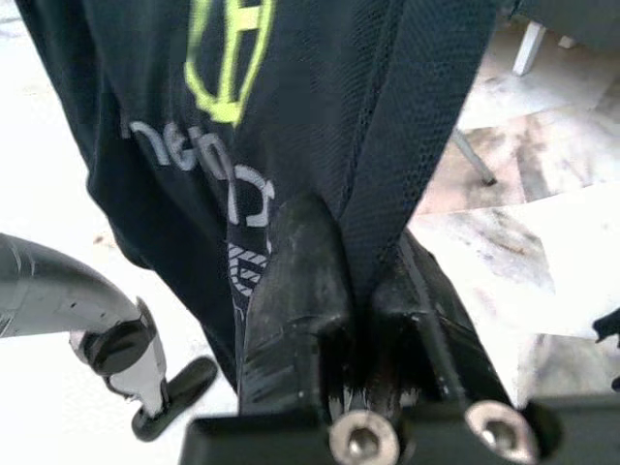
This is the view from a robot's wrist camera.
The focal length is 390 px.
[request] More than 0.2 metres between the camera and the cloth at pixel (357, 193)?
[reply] no
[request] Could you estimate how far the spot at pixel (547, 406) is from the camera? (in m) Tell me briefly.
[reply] Maybe 0.059 metres.
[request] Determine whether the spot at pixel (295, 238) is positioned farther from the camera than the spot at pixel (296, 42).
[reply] no
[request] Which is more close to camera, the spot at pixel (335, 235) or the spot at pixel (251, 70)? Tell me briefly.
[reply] The spot at pixel (335, 235), by the look of it.
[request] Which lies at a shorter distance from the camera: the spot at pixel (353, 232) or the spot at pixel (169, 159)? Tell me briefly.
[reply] The spot at pixel (353, 232).
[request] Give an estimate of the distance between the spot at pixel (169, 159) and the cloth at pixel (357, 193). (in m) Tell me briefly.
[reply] About 0.159 metres apart.
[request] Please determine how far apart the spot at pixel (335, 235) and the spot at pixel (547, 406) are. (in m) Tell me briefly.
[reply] ~0.042 metres
